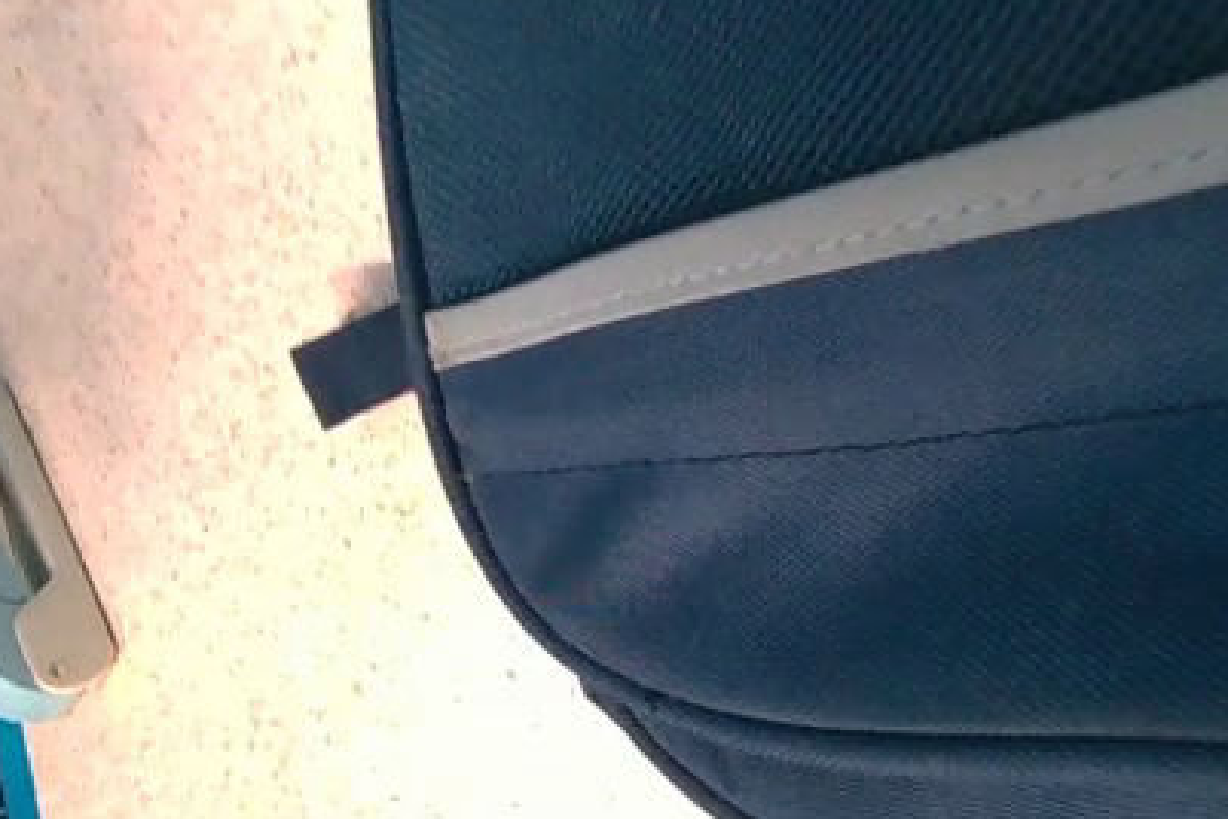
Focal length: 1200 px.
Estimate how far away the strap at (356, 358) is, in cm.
33.9
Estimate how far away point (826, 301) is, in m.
0.14
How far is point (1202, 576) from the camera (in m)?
0.11
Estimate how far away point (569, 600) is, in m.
0.18
